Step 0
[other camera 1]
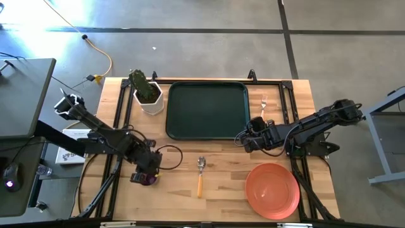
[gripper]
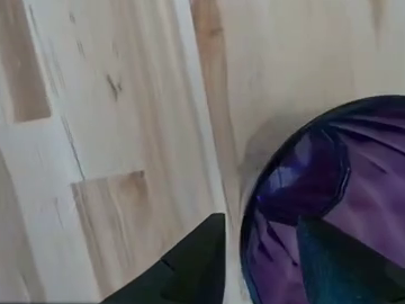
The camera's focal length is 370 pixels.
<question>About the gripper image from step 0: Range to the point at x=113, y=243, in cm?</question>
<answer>The depth of the point at x=113, y=243 is 22.8 cm.</answer>
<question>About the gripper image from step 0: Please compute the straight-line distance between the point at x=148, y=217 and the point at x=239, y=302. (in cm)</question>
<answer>In the real scene, the point at x=148, y=217 and the point at x=239, y=302 are separated by 8.3 cm, point to point.</answer>
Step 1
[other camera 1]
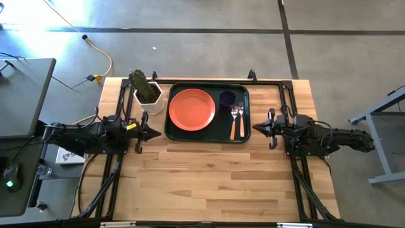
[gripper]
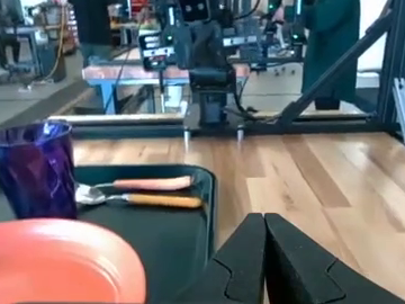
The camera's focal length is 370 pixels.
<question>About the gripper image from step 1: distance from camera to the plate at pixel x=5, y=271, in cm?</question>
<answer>The distance from the camera to the plate at pixel x=5, y=271 comes out to 36.0 cm.</answer>
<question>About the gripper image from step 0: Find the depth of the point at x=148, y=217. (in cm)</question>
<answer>The z-distance from the camera to the point at x=148, y=217 is 22.6 cm.</answer>
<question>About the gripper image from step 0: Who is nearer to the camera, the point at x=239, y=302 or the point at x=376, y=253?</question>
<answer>Of the point at x=239, y=302 and the point at x=376, y=253, the shallower in depth is the point at x=376, y=253.</answer>
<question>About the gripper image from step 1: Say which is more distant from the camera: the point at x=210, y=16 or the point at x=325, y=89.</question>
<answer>When the point at x=210, y=16 and the point at x=325, y=89 are compared by camera distance, the farther is the point at x=325, y=89.</answer>
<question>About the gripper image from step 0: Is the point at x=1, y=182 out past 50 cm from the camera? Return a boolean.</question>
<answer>false</answer>
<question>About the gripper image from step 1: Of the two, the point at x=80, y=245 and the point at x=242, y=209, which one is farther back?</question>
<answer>Checking the point at x=80, y=245 against the point at x=242, y=209, the farther from the camera turns out to be the point at x=242, y=209.</answer>
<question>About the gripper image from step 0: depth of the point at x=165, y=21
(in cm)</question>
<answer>The point at x=165, y=21 is at a depth of 21.0 cm.</answer>
